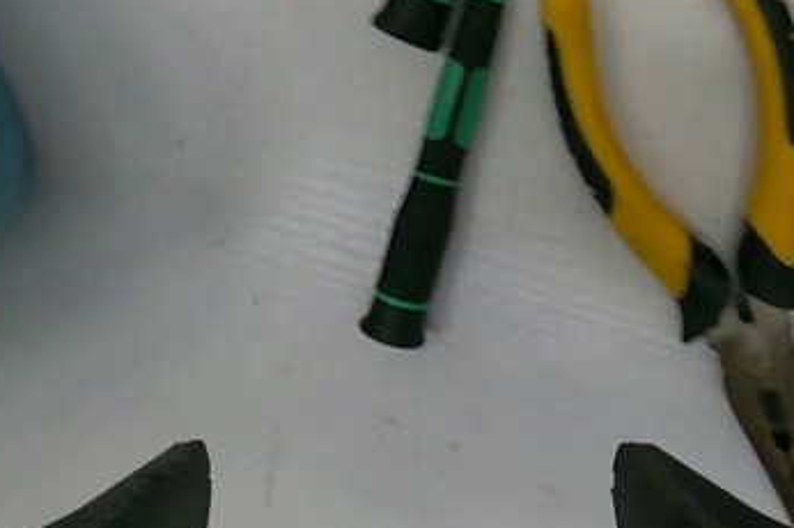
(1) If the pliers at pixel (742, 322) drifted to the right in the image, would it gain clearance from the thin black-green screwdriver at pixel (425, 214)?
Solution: yes
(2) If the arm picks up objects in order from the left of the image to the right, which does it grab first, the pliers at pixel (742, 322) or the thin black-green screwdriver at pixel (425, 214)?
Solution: the thin black-green screwdriver
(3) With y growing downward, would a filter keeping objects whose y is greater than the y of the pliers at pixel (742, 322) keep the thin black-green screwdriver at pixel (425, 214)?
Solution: no
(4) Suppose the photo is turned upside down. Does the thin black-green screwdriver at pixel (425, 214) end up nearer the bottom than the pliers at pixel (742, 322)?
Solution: yes
